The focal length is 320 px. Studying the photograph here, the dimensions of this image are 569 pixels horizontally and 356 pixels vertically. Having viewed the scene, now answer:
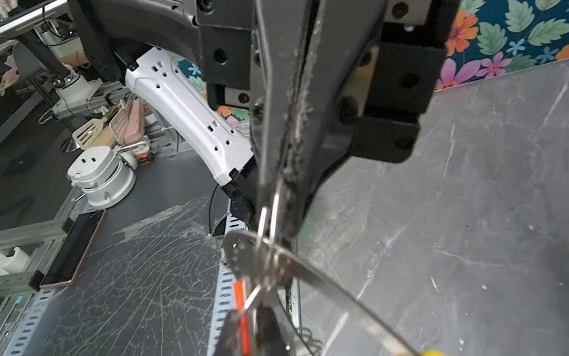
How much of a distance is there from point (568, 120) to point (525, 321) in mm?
330

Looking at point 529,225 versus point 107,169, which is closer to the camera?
point 529,225

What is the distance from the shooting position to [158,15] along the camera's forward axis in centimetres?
27.7

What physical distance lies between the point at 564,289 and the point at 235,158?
0.398m

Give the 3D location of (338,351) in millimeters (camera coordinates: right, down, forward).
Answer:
(61, 191, 418)

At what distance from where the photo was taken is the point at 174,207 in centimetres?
64.2

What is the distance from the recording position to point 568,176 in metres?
0.490

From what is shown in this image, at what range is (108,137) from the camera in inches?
32.14

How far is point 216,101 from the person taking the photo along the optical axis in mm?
152

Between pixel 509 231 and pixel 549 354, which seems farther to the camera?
pixel 509 231

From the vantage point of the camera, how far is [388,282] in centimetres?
45.6

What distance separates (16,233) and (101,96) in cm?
58.8

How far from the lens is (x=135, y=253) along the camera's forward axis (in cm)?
59.1

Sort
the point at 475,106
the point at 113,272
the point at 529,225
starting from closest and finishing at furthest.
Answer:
the point at 529,225 < the point at 113,272 < the point at 475,106

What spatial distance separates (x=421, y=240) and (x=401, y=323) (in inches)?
4.43

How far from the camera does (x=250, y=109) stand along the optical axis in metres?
0.136

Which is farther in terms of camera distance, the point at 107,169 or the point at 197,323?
the point at 107,169

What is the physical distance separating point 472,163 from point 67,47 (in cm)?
90.0

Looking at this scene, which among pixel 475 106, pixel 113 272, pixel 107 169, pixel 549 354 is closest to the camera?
pixel 549 354

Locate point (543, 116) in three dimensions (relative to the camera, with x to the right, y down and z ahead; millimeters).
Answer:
(415, -98, 566)

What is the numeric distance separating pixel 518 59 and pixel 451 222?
44.6cm

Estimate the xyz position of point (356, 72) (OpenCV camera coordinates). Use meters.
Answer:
(0.026, -0.038, 0.121)

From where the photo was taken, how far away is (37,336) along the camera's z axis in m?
0.527
